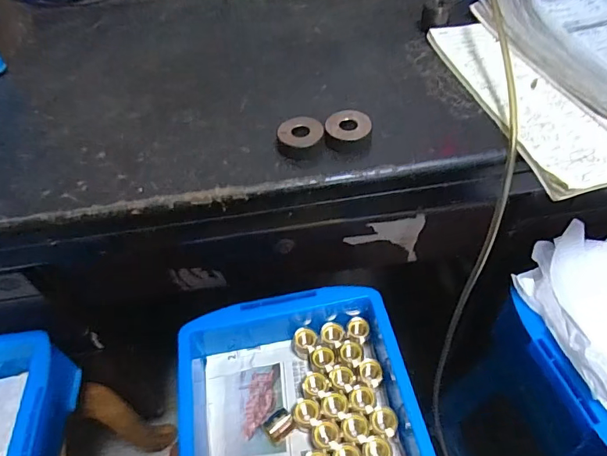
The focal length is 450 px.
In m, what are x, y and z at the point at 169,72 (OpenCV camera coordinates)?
(-0.144, -0.166, 0.478)

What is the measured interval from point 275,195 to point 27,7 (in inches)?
19.37

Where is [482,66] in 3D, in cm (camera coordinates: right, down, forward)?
(18.0, -16.3, 44.8)

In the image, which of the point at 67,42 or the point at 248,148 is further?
the point at 67,42

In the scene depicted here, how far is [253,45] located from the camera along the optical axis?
20.10 inches

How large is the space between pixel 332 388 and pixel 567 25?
472 mm

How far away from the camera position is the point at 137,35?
534 mm

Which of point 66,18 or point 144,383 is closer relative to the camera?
point 66,18

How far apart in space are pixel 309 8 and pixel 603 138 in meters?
0.37

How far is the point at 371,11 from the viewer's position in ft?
1.79

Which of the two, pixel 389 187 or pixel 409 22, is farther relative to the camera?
pixel 409 22

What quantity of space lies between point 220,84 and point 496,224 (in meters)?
0.30

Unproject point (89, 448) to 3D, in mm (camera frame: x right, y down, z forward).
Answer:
(-415, 428, 863)

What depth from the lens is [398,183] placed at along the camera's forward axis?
14.85 inches

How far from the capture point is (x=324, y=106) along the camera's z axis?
0.43 metres

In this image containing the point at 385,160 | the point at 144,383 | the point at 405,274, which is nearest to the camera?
the point at 385,160

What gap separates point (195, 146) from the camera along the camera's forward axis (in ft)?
1.32

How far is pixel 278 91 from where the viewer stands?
0.45 m

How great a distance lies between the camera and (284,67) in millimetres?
477

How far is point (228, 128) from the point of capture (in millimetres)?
413

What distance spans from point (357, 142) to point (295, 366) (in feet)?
0.99

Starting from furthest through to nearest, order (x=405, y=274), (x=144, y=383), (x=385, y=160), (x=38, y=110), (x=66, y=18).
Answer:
(x=405, y=274), (x=144, y=383), (x=66, y=18), (x=38, y=110), (x=385, y=160)

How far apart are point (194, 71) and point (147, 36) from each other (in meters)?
0.10
